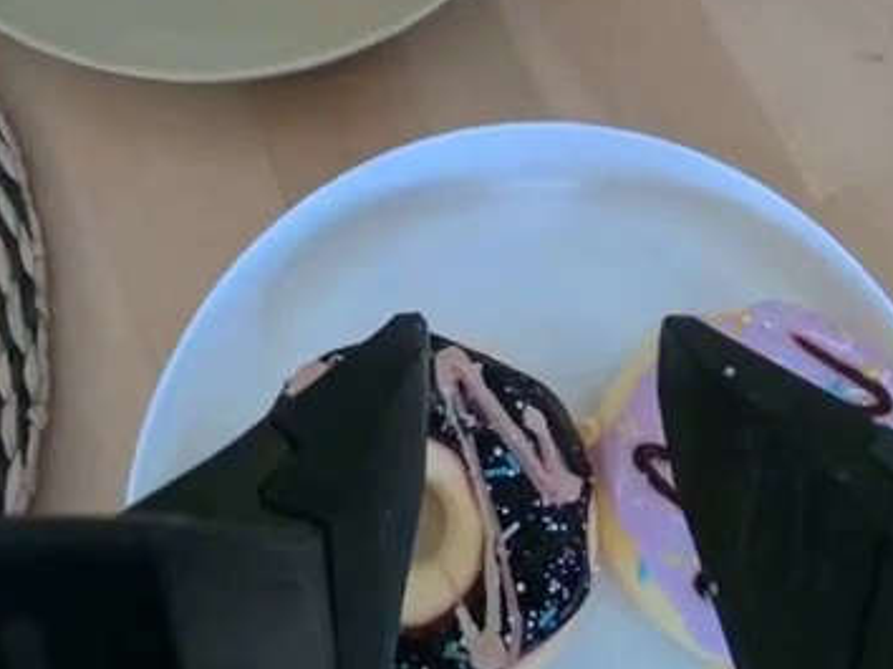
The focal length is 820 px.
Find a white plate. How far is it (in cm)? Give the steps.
Location: (546, 233)
Edges: (196, 319), (876, 284)
Size in the image = sqrt((876 - 196)^2 + (319 - 284)^2) = 681 px
Physical size: about 16.7 cm
Distance = focal length * physical size / size in the image = 820 * 16.7 / 681 = 20.1 cm
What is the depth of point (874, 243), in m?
0.232
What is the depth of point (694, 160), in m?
0.214
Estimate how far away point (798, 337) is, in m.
0.192
